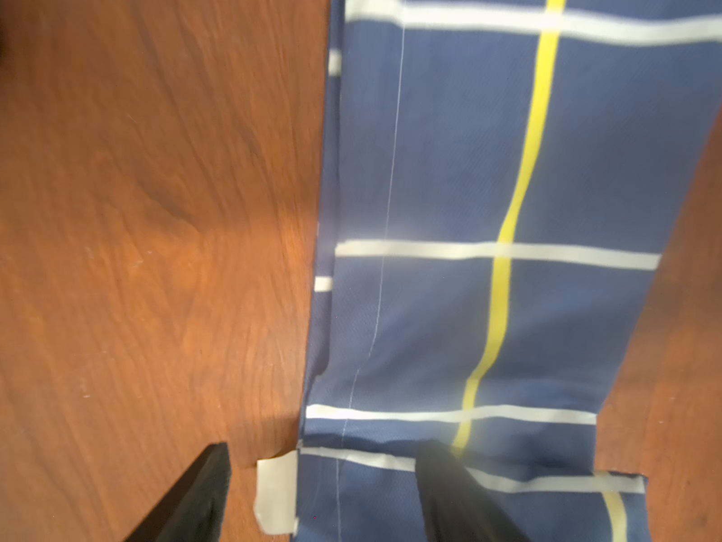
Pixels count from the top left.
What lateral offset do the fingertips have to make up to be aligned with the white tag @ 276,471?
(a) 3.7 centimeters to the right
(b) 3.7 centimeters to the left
(b) 3.7 centimeters to the left
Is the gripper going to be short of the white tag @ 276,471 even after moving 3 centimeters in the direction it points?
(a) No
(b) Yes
(b) Yes
